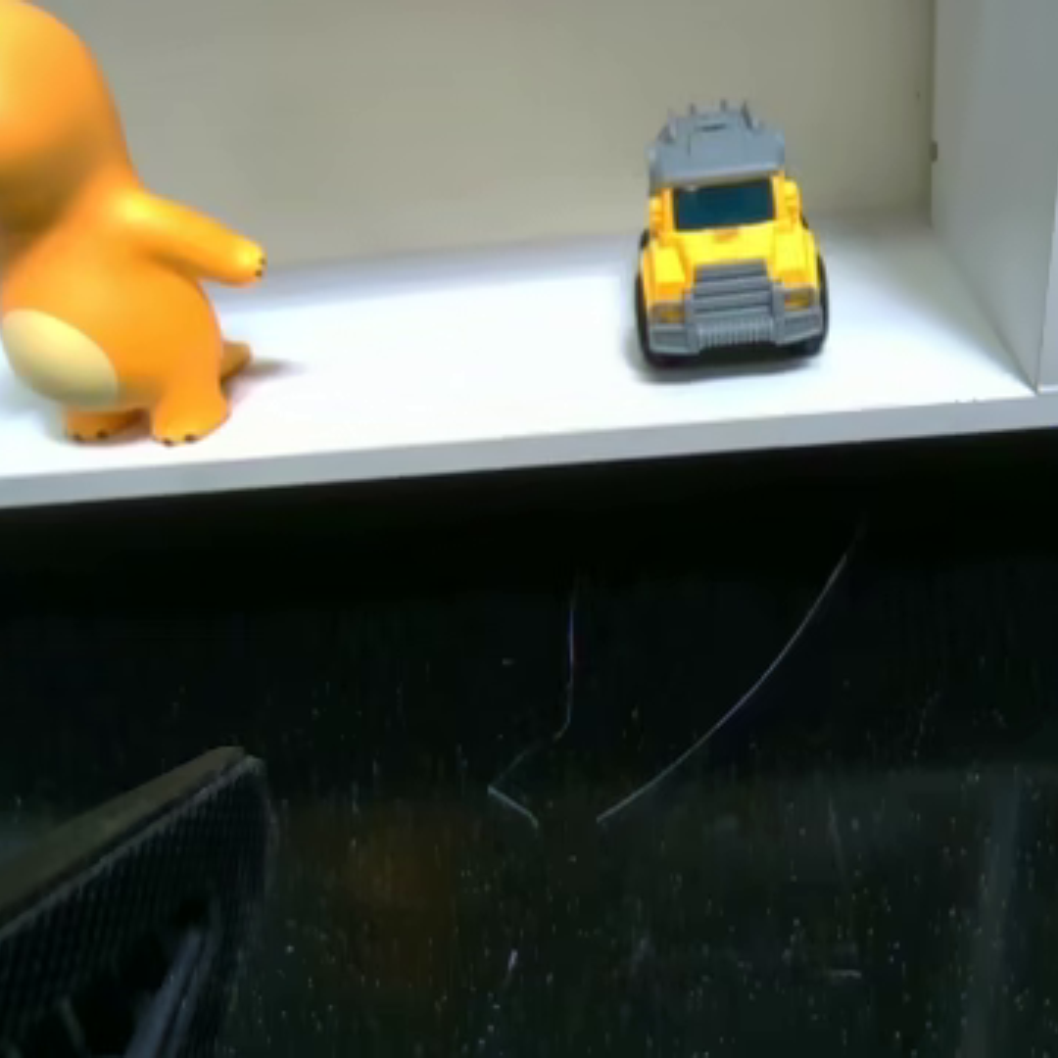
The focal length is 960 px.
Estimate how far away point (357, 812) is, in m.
0.304
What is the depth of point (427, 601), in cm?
39.7
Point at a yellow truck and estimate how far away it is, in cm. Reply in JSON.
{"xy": [733, 274], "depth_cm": 29.7}
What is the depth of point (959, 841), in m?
0.273
